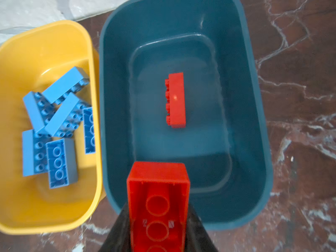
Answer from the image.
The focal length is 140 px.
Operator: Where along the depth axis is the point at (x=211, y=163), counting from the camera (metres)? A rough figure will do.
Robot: approx. 0.20 m
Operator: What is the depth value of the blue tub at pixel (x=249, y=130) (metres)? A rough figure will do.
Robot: approx. 0.16 m
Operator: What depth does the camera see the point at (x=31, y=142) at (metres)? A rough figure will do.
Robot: approx. 0.19 m
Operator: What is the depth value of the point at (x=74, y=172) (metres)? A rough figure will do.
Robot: approx. 0.20 m
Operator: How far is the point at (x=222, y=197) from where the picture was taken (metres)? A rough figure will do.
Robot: approx. 0.17 m
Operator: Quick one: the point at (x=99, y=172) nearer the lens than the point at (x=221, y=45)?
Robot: yes
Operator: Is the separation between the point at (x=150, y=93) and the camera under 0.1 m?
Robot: no
